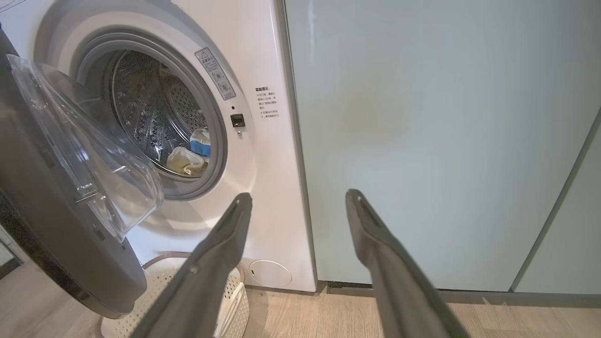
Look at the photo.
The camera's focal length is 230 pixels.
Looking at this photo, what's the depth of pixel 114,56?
About 41.6 centimetres

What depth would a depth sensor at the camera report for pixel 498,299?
About 51.7 centimetres

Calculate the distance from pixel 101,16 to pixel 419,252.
About 68.0 centimetres

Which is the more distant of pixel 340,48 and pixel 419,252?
Pixel 419,252

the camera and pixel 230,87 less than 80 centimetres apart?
Yes

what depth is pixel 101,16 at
About 32.8 centimetres

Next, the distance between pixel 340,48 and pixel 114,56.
About 42.3 centimetres

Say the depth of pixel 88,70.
About 39.0 centimetres

